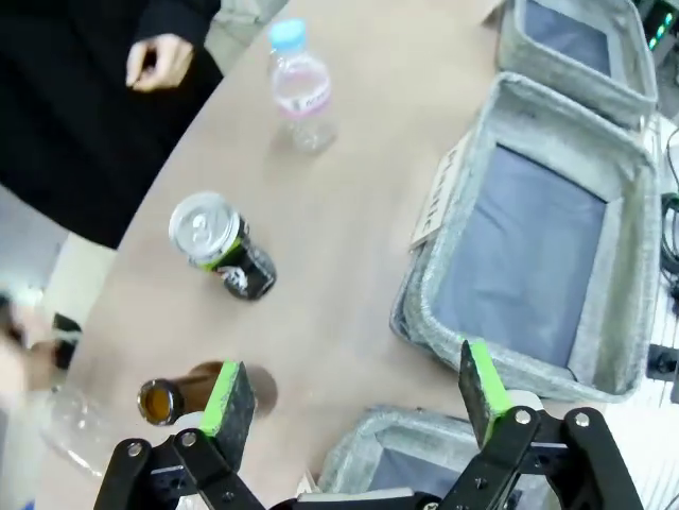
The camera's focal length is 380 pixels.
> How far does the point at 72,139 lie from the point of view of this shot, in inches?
14.7in
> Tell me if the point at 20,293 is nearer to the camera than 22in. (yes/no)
no
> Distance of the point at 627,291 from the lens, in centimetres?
31.0cm
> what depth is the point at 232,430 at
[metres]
0.114m
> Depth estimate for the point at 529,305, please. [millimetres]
361mm
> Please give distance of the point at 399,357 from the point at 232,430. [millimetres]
271mm
